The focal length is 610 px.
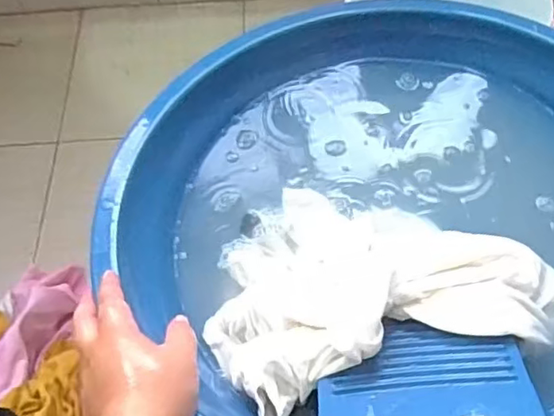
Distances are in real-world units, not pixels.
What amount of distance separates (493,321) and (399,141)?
0.210m

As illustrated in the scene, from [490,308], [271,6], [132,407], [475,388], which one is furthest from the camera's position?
[271,6]

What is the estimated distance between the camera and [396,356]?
17.86 inches

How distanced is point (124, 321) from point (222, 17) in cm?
86.7

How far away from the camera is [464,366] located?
0.441 m

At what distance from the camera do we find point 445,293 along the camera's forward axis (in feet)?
1.562

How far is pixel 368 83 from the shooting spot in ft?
2.092

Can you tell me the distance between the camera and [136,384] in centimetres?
39.3

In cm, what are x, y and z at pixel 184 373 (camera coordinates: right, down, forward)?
(-6.0, 10.9, 40.7)

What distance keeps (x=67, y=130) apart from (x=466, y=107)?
28.25 inches

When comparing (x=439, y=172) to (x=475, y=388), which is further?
(x=439, y=172)

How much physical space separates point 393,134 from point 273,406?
0.290m

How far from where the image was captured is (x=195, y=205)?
58.3cm

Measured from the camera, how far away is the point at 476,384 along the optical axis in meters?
0.426

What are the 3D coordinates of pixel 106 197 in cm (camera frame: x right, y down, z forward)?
(-14.1, -0.8, 53.3)

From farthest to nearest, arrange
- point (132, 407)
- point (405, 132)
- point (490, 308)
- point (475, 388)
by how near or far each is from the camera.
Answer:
point (405, 132) → point (490, 308) → point (475, 388) → point (132, 407)

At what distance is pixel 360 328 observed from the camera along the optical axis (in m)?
0.440

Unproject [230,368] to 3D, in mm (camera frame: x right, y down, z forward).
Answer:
(-37, 132, 502)

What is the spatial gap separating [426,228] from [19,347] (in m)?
0.522

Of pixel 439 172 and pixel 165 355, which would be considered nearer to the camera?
pixel 165 355

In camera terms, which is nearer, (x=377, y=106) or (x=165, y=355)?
(x=165, y=355)

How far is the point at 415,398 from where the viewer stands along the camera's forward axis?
42.1 cm

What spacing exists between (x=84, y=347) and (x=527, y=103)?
1.521 ft
